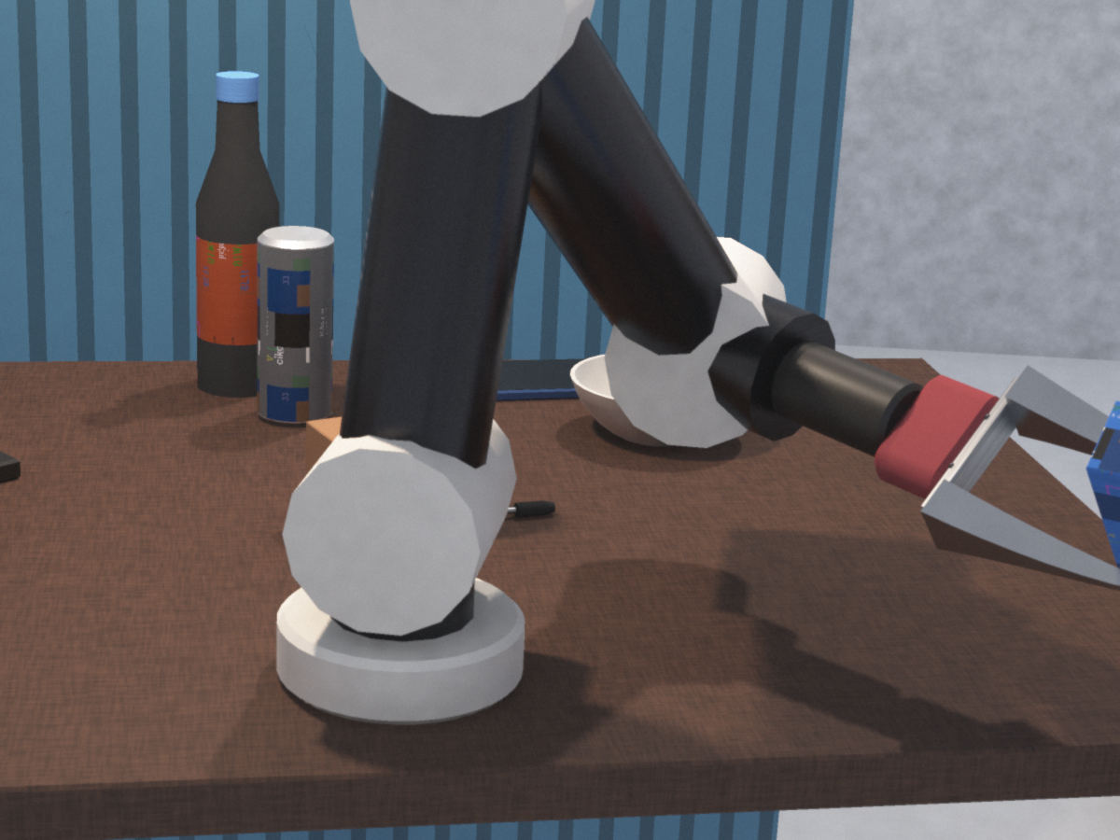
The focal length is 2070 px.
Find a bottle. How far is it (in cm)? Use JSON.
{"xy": [231, 242], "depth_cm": 147.3}
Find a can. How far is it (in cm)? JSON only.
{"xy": [295, 325], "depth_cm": 142.8}
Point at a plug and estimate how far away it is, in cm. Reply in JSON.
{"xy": [532, 509], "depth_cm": 130.8}
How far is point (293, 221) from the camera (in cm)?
187.5
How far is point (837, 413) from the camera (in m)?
1.115
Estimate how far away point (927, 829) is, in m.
2.824
